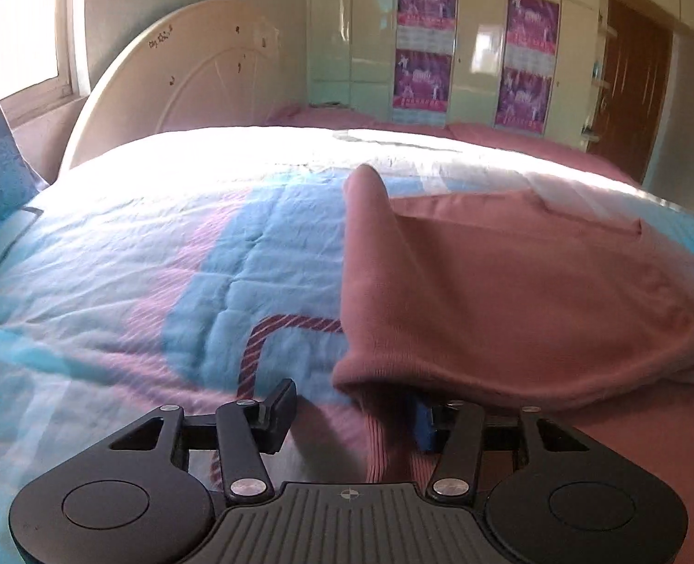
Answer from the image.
Input: Can you tell how far the spot at pixel (420, 108) is from the camera?
A: 14 ft
B: 7 ft
C: 3 ft
Output: B: 7 ft
Input: Now determine: the spot at pixel (359, 119) or the spot at pixel (236, 69), which is farther from the camera?
A: the spot at pixel (236, 69)
B: the spot at pixel (359, 119)
Output: B: the spot at pixel (359, 119)
Input: How far into the scene is the spot at pixel (546, 74), counting from the camera?
A: 9 ft
B: 6 ft
Output: B: 6 ft
Input: Depth order question: does the spot at pixel (615, 116) come after the spot at pixel (589, 167) going away from the camera?
A: Yes
B: No
Output: A: Yes
Input: Looking at this photo, what's the depth of the spot at pixel (430, 100)?
A: 7 ft
B: 3 ft
C: 13 ft
Output: A: 7 ft
